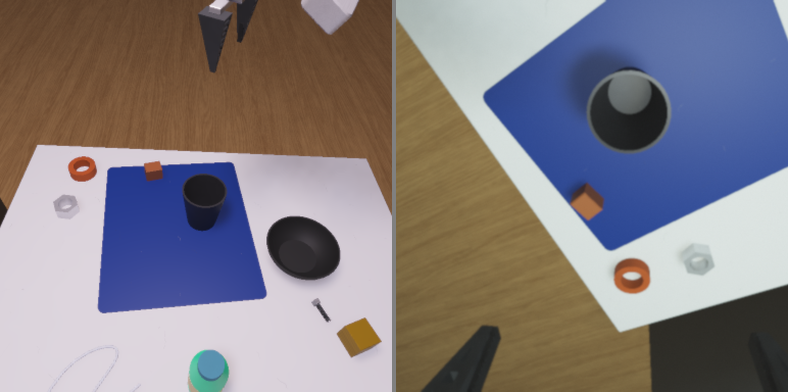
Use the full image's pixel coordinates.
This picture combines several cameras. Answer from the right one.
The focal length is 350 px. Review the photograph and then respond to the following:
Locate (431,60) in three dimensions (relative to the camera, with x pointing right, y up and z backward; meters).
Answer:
(-0.171, 0.145, -0.382)

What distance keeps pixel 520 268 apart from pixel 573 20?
1.254m

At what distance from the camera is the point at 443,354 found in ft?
5.996

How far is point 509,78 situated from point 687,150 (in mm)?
215

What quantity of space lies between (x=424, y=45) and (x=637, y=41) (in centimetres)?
22.3

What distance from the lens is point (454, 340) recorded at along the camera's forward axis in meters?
1.759

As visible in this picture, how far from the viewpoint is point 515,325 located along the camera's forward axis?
165.7 cm

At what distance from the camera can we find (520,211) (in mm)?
1323

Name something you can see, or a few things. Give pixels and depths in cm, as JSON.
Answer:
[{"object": "cup", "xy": [629, 111], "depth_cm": 38.0}, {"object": "nut", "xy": [699, 265], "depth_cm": 47.4}, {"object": "block", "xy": [587, 201], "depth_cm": 41.6}]

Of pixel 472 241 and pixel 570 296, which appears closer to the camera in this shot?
pixel 472 241

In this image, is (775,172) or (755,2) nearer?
(755,2)

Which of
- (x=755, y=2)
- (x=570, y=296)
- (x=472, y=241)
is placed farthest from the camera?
(x=570, y=296)

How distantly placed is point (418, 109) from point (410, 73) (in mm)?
115

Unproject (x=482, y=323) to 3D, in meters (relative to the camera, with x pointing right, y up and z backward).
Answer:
(-0.516, -0.600, -1.672)

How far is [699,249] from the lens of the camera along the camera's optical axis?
0.455m

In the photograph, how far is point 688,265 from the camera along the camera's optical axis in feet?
1.516

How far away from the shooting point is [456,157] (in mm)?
1234

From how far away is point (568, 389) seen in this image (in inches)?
74.35
